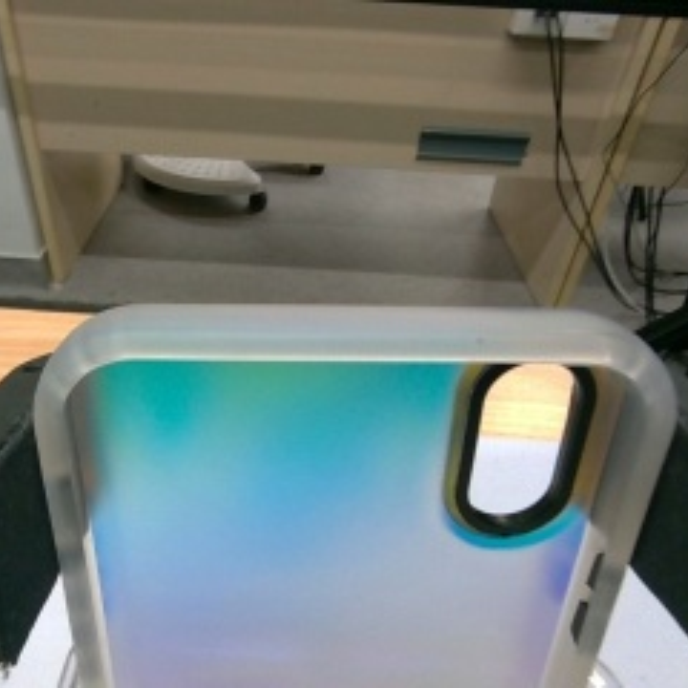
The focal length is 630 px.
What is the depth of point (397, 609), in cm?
9.1
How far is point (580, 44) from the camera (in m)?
1.097
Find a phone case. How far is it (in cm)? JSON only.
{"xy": [282, 557], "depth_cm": 8.6}
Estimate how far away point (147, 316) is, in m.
0.069
